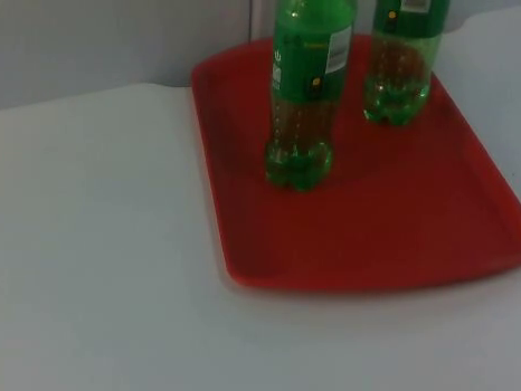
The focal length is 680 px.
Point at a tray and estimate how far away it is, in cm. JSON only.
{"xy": [415, 209], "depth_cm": 60.6}
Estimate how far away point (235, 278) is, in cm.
54.5
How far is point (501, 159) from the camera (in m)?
0.654
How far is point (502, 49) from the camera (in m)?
0.794
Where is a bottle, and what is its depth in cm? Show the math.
Pixel: (313, 28)
Endpoints: (272, 87), (339, 97)
Size in the image = √((339 − 272)² + (97 − 87)²) = 68 px
Actual size ≈ 5.5 cm
Depth = focal length × actual size / size in the image = 680 × 5.5 / 68 = 55.0 cm
